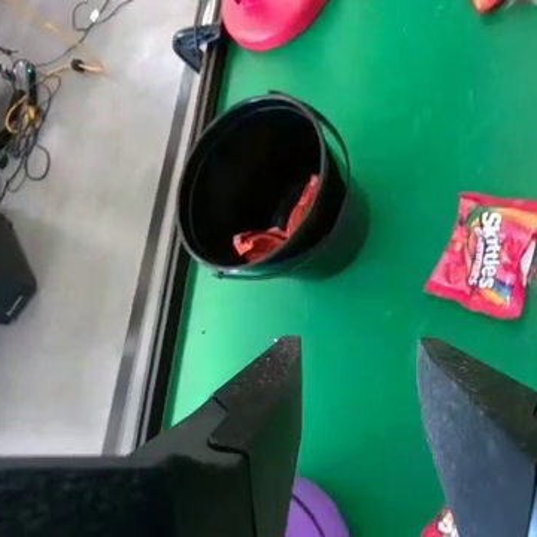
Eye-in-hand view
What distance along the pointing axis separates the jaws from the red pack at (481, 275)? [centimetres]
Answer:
25.2
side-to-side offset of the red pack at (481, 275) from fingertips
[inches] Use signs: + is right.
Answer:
4.5
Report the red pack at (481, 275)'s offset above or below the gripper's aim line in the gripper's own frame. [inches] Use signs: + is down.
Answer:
2.8
